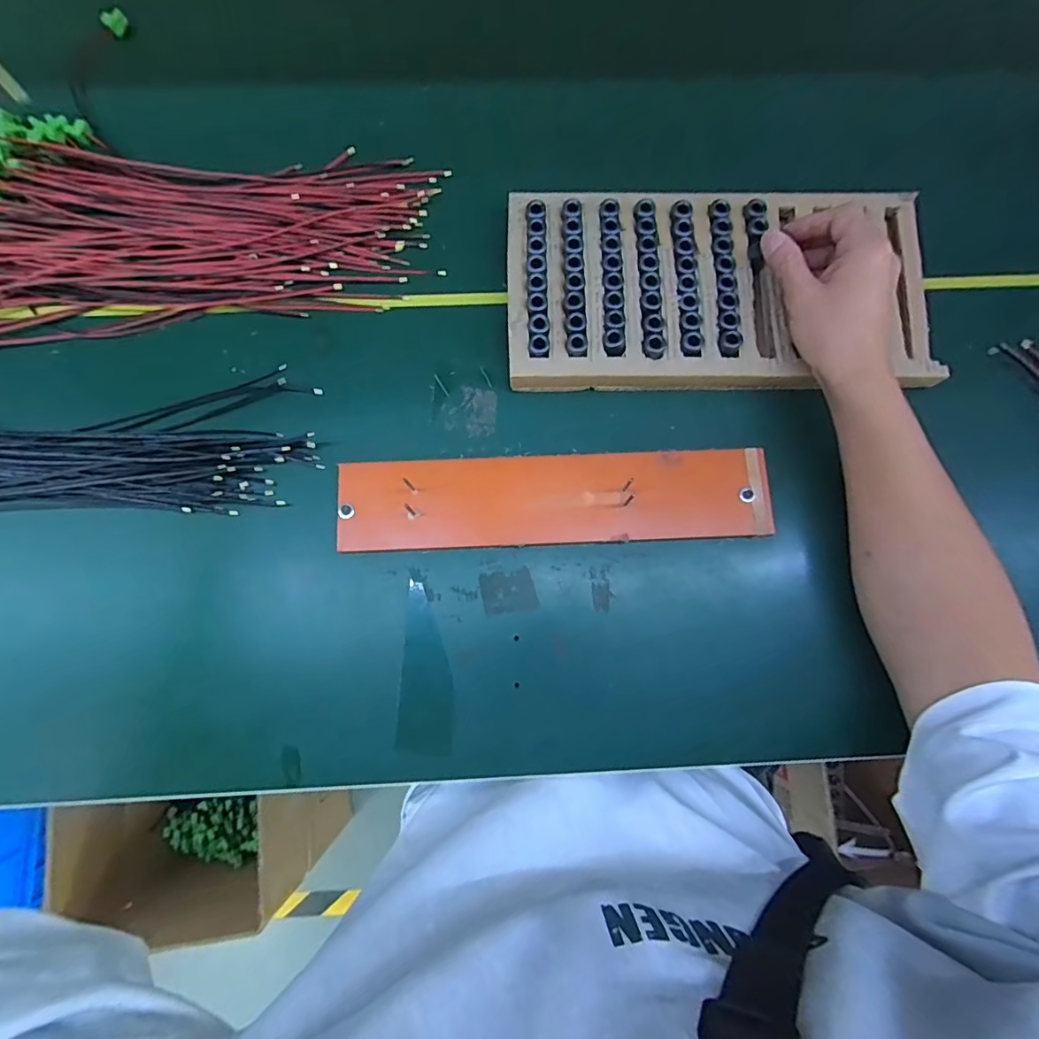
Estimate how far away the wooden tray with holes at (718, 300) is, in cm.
41.6
